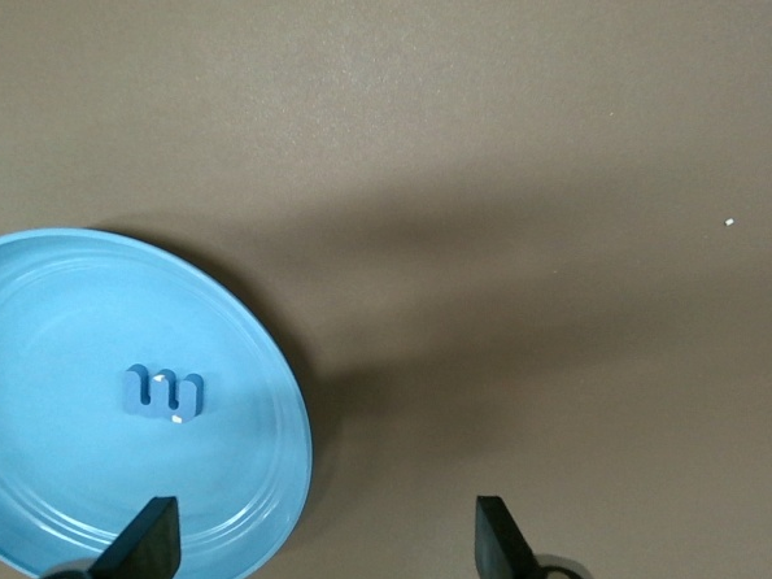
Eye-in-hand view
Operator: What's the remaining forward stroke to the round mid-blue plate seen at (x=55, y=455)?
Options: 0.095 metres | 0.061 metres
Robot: 0.095 metres
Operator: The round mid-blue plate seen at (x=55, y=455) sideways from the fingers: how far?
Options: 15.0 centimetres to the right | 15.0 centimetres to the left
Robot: 15.0 centimetres to the left
